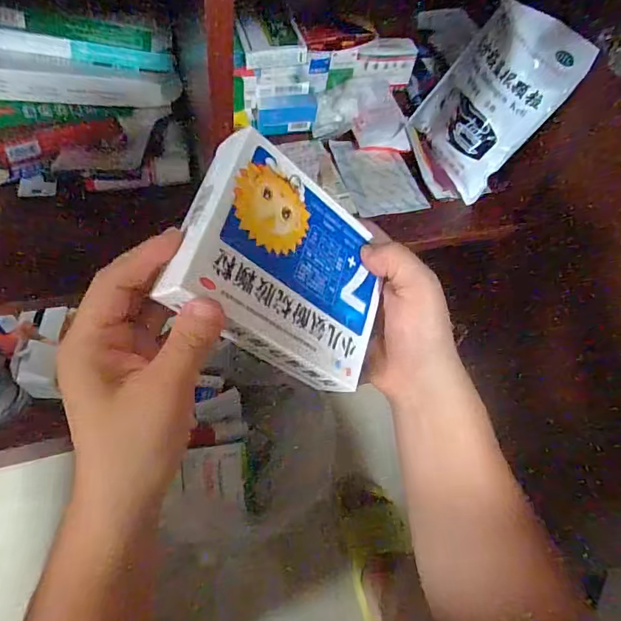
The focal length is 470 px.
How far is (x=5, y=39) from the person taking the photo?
0.47m

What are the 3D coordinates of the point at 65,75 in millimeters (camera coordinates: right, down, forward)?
(-264, -253, 499)

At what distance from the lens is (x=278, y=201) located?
251mm

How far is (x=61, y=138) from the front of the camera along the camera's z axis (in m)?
0.53

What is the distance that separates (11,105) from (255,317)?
46.5cm

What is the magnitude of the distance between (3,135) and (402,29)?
537 mm

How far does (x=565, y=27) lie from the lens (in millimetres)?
513

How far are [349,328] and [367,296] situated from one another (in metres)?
0.03

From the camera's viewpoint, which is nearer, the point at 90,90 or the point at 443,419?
the point at 443,419

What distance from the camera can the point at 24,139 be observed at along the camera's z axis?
0.52 meters

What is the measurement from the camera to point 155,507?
0.21 meters

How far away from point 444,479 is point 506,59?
1.648ft

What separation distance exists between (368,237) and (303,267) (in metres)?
0.06

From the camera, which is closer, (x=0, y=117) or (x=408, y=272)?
(x=408, y=272)

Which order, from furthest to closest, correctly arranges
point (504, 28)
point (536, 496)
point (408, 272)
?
1. point (536, 496)
2. point (504, 28)
3. point (408, 272)

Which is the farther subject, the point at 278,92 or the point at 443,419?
the point at 278,92

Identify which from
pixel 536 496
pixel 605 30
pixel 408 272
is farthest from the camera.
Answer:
pixel 536 496

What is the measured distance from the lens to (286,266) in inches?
9.96

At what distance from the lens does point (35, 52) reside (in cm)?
48.9

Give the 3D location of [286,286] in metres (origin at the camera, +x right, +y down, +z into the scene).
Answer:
(-0.013, -0.013, 0.250)

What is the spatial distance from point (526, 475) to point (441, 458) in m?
0.52

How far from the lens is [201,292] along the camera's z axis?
0.707ft

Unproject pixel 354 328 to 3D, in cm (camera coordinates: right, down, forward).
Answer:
(2.7, 1.1, 28.4)
